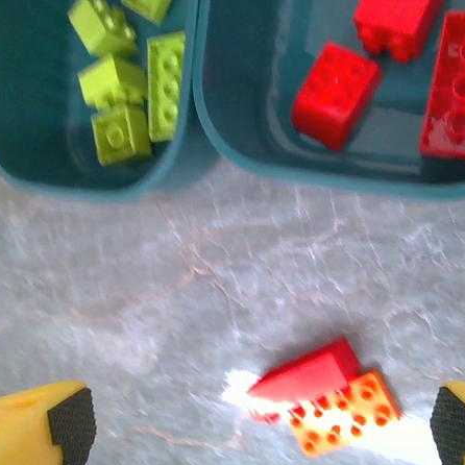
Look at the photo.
Input: Does dragging the red lego at <309, 375> rightward take it away from the middle of the image?
Output: Yes.
Input: Want the red lego at <309, 375> farther from the image centre? Push it from which side, left or right?
Output: Left.
